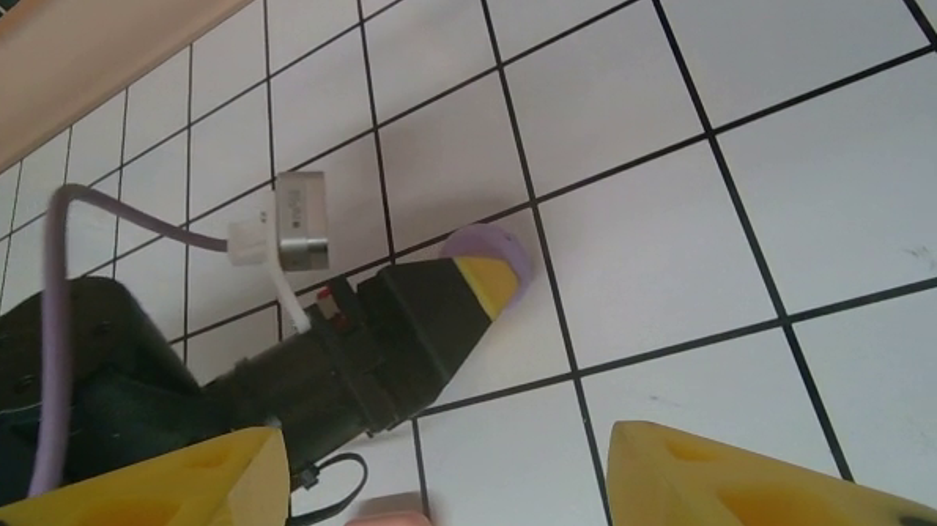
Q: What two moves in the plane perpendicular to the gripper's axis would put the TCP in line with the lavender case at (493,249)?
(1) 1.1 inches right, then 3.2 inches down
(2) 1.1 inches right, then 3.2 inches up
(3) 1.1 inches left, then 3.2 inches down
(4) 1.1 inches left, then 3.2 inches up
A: 1
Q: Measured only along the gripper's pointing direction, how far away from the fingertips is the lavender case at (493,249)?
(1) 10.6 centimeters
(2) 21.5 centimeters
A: 2
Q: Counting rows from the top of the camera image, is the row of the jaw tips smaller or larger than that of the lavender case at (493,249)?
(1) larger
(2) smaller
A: 1
